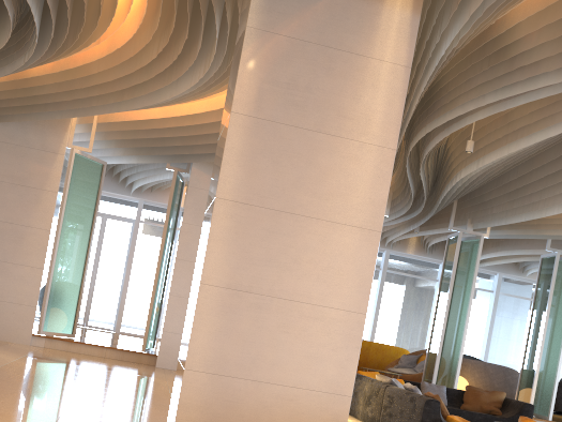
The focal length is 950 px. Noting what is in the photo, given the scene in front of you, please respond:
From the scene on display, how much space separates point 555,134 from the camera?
32.1 feet

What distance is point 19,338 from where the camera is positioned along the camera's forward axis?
53.2 ft

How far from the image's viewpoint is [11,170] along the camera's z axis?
16463 millimetres

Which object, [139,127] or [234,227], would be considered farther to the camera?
[139,127]

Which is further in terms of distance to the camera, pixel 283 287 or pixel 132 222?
pixel 132 222

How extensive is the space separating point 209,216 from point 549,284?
12016mm

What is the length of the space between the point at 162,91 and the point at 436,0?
16.2ft

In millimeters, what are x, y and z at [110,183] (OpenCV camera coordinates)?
(-4039, -609, 23492)

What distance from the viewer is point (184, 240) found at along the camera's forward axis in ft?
54.0

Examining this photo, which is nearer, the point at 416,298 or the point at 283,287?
the point at 283,287

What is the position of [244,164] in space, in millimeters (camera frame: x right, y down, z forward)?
(-257, -327, 7008)

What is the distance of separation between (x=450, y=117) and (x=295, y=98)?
11.1 feet

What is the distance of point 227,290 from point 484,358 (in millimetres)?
18986

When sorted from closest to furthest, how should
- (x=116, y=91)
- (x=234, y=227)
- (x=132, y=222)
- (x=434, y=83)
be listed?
(x=234, y=227) → (x=434, y=83) → (x=116, y=91) → (x=132, y=222)

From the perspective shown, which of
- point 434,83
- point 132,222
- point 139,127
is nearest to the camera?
point 434,83

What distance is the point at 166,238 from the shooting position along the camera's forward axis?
1697cm

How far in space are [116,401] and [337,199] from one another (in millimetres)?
3976

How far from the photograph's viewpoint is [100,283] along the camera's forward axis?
2375 cm

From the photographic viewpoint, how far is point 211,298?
6879 mm

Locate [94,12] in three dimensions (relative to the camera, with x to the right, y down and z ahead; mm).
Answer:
(-2030, -2155, 11121)

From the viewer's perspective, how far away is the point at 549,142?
11944 millimetres

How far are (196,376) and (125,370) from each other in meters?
7.84

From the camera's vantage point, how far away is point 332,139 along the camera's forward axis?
7116 mm
